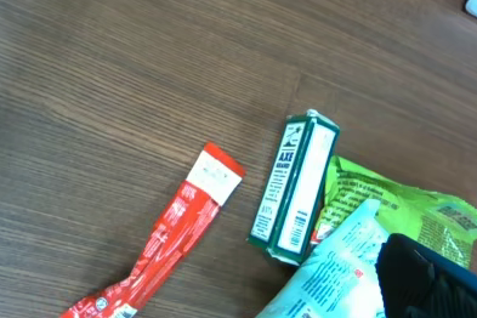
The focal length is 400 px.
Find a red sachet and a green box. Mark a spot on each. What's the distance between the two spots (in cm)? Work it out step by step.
Red sachet: pixel (102, 312), depth ~ 23.7 cm
Green box: pixel (294, 194), depth ~ 25.2 cm
Gap in the image plane ~ 13.8 cm
Depth gap = 25.2 - 23.7 = 1.5 cm
Total distance = sqrt(gap in the image plane**2 + depth gap**2) = sqrt(13.8**2 + 1.5**2) = 13.9 cm
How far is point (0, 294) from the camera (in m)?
0.233
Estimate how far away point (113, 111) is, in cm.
26.2
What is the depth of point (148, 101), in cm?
26.9
